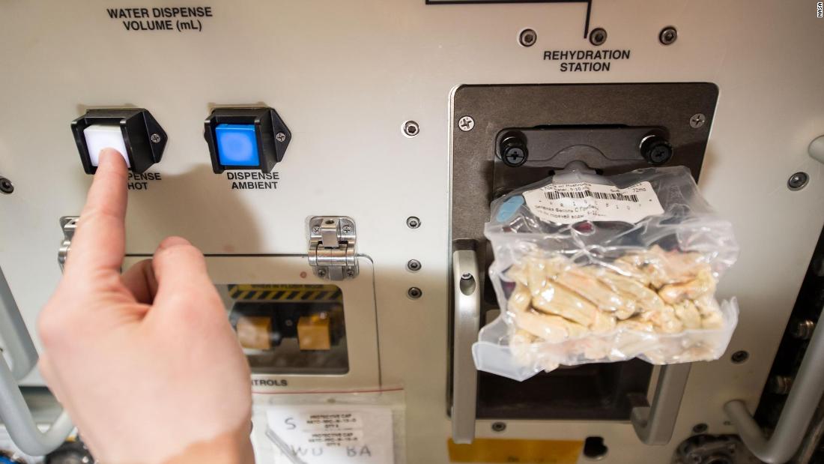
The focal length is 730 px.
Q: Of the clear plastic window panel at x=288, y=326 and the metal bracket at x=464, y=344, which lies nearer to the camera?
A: metal bracket
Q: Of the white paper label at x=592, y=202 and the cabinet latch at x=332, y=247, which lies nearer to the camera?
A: white paper label
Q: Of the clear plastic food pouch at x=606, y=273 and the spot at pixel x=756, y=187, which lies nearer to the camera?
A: clear plastic food pouch at x=606, y=273
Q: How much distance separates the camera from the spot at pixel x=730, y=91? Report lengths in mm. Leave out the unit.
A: 395
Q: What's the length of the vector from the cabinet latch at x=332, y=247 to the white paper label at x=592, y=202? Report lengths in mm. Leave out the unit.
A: 158
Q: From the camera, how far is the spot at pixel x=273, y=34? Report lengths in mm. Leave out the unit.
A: 389
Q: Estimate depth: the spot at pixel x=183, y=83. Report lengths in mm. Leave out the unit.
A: 404
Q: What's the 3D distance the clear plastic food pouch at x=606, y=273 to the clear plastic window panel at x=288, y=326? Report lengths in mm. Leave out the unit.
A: 251
